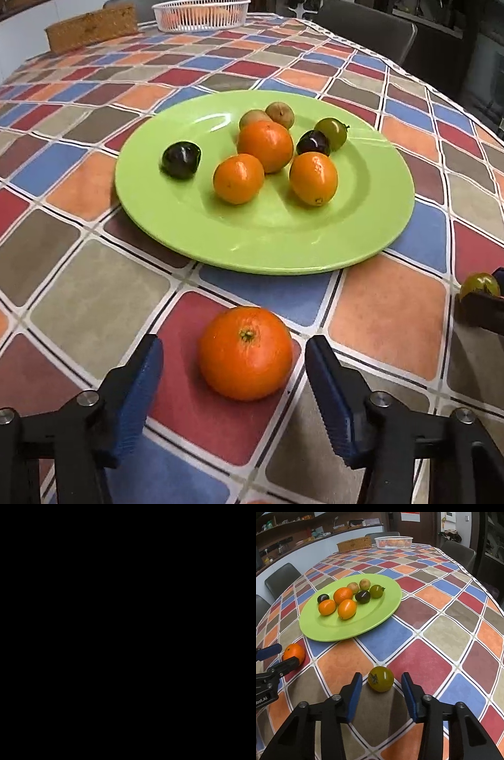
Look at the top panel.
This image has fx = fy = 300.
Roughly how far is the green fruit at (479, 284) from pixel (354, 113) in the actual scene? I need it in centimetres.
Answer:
Around 24.2 cm
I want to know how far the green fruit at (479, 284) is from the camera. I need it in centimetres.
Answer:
Around 14.3 cm
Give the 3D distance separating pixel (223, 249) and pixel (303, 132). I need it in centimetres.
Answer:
Around 15.8 cm
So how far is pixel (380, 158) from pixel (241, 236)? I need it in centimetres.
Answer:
Around 14.0 cm
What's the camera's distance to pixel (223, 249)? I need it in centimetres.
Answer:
Around 15.5 cm
